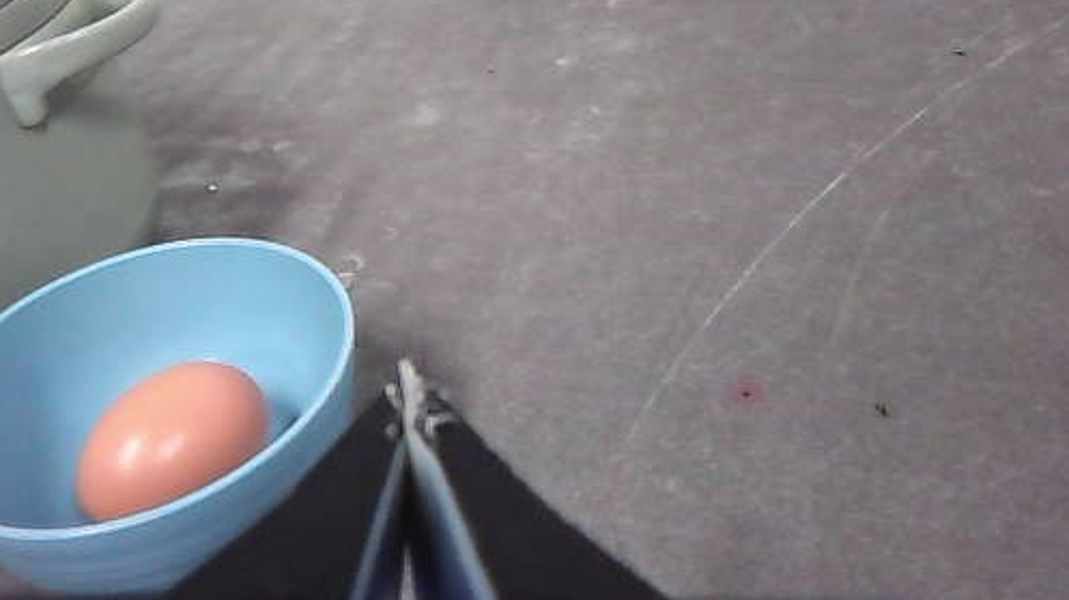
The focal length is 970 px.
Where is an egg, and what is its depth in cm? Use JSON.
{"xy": [190, 422], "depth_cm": 27.0}
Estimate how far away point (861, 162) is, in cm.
39.0
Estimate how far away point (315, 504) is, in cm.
9.5
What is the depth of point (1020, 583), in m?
0.230
